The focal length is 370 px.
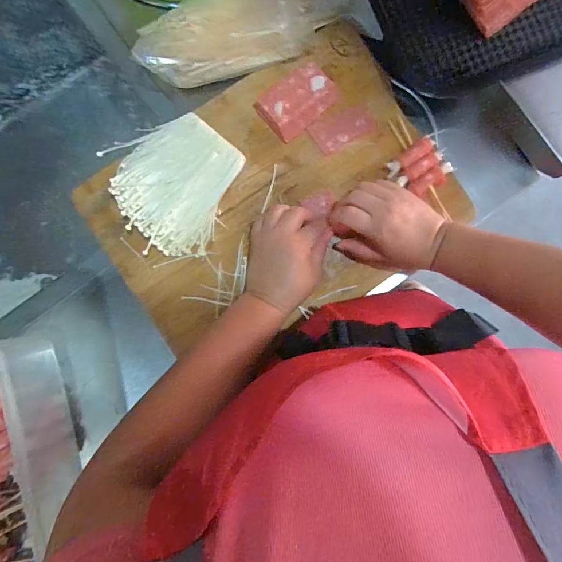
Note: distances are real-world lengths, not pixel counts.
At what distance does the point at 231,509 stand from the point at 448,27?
53.8 centimetres

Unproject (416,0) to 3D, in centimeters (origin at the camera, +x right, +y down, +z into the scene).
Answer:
(16.8, -34.5, 42.6)

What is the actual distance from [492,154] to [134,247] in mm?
469

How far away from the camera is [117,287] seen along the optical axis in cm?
48.6

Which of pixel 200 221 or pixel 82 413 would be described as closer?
pixel 200 221

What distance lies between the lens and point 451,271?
0.366 meters

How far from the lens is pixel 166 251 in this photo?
433 mm

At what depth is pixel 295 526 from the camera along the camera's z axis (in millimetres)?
154

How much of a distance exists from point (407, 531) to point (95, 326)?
1.449 feet

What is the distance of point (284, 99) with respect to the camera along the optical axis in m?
0.419

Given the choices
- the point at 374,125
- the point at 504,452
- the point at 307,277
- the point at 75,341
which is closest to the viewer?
the point at 504,452

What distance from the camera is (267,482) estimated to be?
0.557ft

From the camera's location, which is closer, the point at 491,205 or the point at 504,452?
the point at 504,452

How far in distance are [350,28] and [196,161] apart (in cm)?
25.2

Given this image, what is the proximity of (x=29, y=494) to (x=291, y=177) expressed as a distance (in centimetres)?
41.1

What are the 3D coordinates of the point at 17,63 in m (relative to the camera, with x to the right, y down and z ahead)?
(-0.456, -0.385, 0.686)

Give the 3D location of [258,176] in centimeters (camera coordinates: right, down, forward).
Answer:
(-2.5, -12.6, 44.5)

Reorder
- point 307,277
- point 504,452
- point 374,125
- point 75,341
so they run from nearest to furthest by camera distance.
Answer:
1. point 504,452
2. point 307,277
3. point 374,125
4. point 75,341

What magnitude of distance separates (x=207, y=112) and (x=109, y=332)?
295 mm

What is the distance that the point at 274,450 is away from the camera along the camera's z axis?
0.180 m

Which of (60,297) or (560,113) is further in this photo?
(60,297)

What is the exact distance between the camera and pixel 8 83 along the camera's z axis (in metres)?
0.705

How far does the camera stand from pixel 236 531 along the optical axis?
164mm
